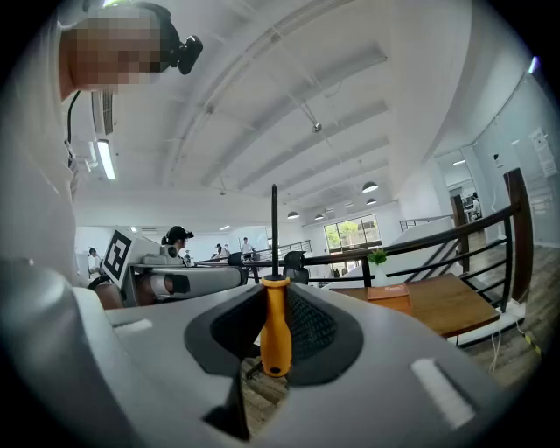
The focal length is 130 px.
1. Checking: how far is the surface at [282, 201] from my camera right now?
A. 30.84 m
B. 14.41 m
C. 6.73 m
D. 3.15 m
C
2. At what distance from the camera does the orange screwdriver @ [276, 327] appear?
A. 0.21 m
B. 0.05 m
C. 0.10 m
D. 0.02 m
C
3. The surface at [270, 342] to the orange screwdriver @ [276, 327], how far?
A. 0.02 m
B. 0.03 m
A
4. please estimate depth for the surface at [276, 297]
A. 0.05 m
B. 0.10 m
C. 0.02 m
B
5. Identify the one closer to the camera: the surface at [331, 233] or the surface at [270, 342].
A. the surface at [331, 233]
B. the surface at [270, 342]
B
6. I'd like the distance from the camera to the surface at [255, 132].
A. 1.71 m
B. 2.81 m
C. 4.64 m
B
